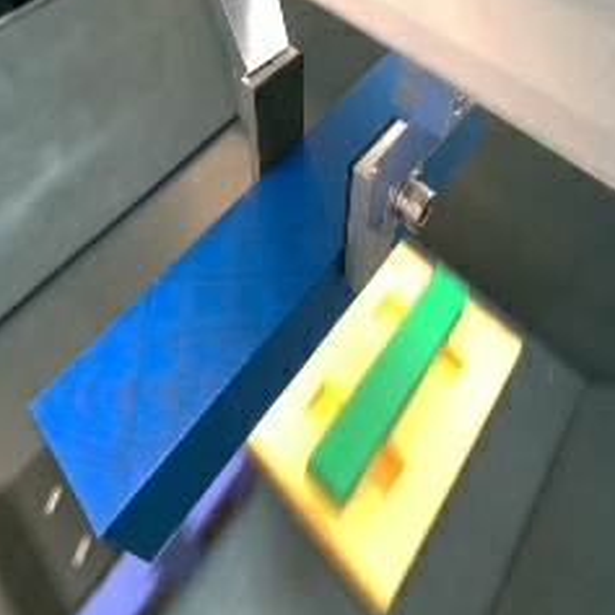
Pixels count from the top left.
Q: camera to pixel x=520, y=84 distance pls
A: 6.2 centimetres
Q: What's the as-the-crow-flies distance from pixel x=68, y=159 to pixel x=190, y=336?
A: 48.2 centimetres
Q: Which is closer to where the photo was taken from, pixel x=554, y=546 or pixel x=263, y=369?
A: pixel x=263, y=369
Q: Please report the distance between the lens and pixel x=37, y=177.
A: 47.9 centimetres
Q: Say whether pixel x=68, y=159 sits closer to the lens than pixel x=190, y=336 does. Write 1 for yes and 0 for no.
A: 0
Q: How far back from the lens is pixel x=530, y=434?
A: 42.3 centimetres
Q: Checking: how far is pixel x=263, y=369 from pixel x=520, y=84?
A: 9.0 centimetres
